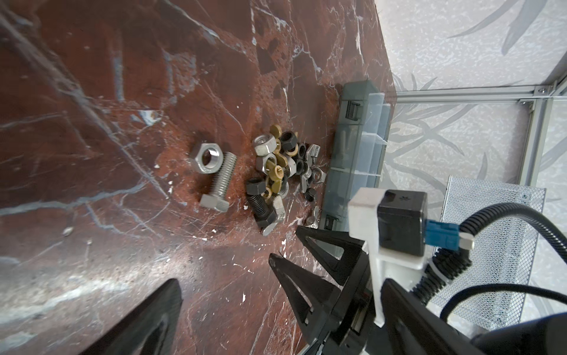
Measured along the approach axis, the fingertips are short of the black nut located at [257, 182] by 0.122 m.
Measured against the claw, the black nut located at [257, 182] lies left.
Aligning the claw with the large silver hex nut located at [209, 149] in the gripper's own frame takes 0.061 m left and 0.031 m up.
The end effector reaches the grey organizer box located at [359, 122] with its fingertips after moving 0.132 m right, 0.013 m up and 0.278 m forward.
